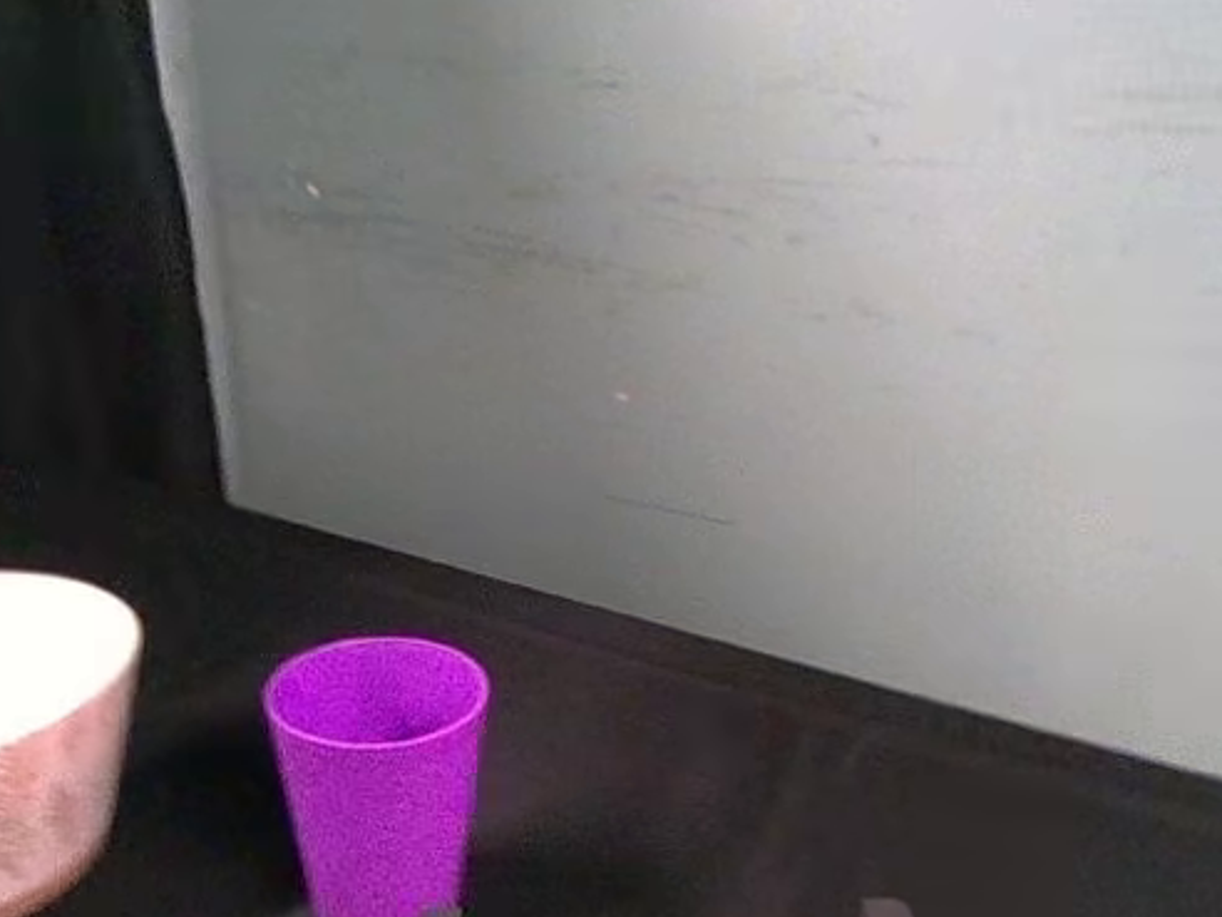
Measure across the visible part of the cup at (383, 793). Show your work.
Real size ≈ 5.4 cm
Edges: (286, 793), (473, 793)
Apparent size = 473 - 286 = 187 px
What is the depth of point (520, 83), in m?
0.76
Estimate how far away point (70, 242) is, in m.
0.90
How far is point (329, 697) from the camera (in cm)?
31.8
